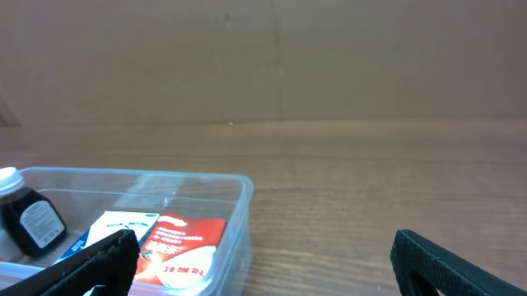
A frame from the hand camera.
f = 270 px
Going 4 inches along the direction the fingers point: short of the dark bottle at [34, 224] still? Yes
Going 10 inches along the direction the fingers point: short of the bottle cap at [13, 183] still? No
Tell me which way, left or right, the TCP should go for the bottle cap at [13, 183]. Left
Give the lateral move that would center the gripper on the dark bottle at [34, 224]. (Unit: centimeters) Left by 27.8 centimeters
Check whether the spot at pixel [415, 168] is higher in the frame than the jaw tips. Yes
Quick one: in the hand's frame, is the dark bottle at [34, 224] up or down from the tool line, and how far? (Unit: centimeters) Down by 15.0 centimeters
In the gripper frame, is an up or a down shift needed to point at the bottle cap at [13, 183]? Down
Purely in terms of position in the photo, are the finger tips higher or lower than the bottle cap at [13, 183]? Lower
